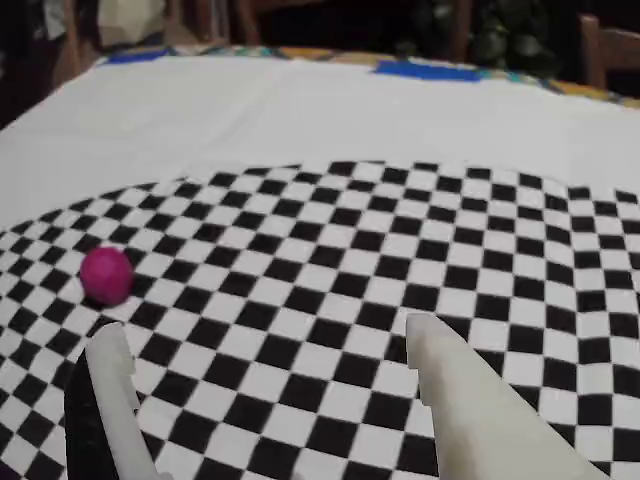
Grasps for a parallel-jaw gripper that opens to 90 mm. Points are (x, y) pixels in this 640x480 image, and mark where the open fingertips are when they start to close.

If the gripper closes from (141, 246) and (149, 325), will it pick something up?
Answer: No

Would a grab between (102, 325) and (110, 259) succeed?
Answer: Yes

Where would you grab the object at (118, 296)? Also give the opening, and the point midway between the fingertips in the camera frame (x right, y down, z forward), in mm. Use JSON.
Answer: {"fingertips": [[61, 287], [167, 275]], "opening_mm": 74, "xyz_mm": [-147, 27, 295]}

